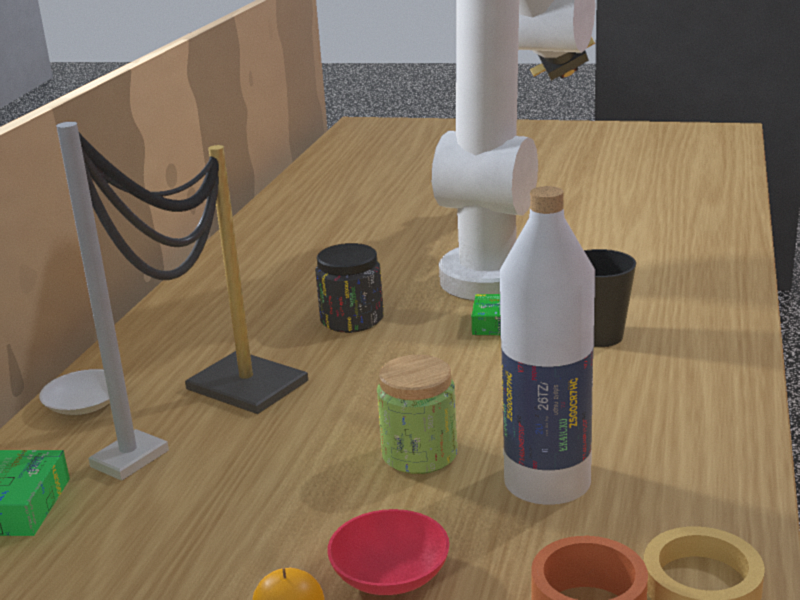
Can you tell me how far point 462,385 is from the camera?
1.319m

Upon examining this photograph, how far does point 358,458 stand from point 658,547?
0.345 meters

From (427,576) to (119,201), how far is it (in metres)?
0.484

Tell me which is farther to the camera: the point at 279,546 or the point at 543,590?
the point at 279,546

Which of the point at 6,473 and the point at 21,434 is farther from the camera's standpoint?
the point at 21,434

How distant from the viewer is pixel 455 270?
5.065 ft

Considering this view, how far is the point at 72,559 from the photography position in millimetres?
1057

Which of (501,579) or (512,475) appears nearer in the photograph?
(501,579)

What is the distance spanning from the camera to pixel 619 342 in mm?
1394

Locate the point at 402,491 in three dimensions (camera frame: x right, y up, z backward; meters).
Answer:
(0.003, -0.195, -1.128)

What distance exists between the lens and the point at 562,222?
1004 millimetres

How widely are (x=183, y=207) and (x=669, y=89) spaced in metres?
1.924

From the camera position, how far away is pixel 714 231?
1.711 m

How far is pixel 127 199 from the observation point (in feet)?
5.344

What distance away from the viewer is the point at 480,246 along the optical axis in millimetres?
1521

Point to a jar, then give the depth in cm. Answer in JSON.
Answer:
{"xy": [417, 414], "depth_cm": 111.7}

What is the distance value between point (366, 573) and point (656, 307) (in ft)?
2.128

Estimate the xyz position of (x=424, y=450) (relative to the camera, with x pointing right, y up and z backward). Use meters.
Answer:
(0.025, -0.154, -1.136)
